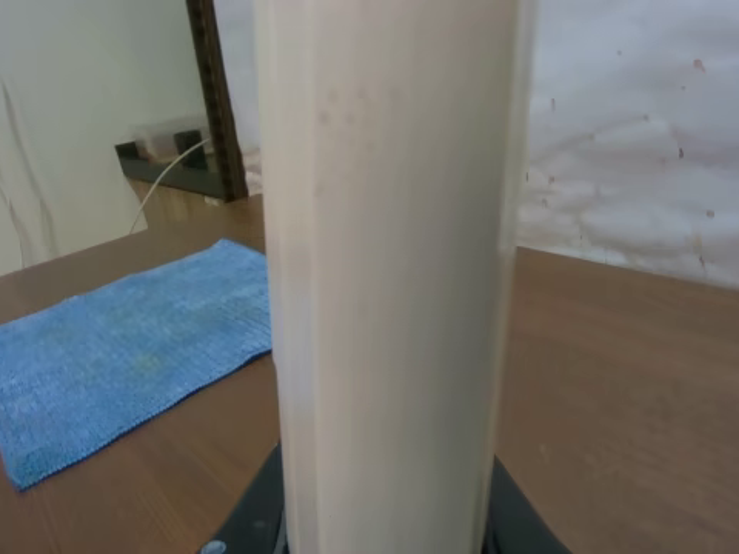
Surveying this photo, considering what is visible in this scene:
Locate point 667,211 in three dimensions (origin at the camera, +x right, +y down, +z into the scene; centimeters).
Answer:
(26.4, -5.8, 44.1)

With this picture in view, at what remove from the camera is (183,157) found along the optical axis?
131.7 cm

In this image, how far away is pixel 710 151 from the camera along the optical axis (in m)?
0.402

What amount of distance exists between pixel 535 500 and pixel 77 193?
1660 millimetres

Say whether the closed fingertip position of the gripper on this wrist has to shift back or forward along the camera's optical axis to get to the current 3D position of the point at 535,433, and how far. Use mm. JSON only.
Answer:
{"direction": "forward", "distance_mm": 205}

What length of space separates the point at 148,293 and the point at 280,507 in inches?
22.06

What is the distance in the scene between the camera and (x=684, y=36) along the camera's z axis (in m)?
0.392

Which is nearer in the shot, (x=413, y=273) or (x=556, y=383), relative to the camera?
(x=413, y=273)

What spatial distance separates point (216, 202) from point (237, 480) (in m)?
1.000

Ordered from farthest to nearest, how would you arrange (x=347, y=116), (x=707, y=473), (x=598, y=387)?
(x=598, y=387)
(x=707, y=473)
(x=347, y=116)

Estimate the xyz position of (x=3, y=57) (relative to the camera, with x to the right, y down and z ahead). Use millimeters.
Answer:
(-979, -587, 1364)

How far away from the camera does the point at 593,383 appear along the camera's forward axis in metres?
0.338

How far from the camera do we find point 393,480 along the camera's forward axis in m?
0.053

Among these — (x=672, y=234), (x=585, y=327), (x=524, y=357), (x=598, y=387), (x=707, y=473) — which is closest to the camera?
(x=707, y=473)

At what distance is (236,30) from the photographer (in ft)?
2.831

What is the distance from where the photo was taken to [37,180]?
147.9 cm

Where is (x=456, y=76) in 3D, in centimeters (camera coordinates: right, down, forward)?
(0.8, -1.7, 4.4)

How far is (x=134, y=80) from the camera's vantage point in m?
1.565

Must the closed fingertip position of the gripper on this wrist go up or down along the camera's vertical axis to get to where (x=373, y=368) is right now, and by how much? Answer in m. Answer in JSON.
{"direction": "up", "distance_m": 0.022}

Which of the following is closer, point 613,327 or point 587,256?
point 613,327

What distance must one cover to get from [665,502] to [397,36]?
0.288 meters

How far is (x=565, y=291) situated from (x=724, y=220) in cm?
13.8

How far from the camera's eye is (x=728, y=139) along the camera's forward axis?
391 mm

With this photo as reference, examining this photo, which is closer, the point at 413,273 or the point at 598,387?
the point at 413,273

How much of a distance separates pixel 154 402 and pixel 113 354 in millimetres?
106

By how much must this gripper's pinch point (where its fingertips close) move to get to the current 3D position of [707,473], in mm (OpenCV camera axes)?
(177, 73, 162)

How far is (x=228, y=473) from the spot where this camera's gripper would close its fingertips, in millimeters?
245
